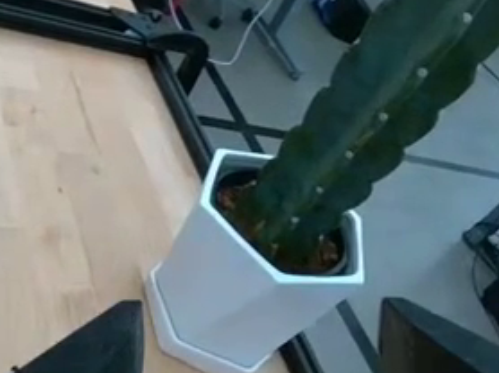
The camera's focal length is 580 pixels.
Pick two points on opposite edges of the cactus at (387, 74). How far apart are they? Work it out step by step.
Physical span ≈ 6.5 cm
Opposite edges: (354, 45), (436, 117)
Span in the image = √((436 - 354)² + (117 - 45)²) = 109 px
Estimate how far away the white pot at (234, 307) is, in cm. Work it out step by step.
Physical span ≈ 11.9 cm
Opposite edges: (180, 233), (324, 313)
Span in the image = √((324 - 180)² + (313 - 233)²) = 165 px
Depth = focal length × physical span / span in the image = 580 × 11.9 / 165 = 41.8 cm
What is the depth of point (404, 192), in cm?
289.3
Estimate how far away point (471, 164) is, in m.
3.551
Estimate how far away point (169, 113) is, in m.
0.713
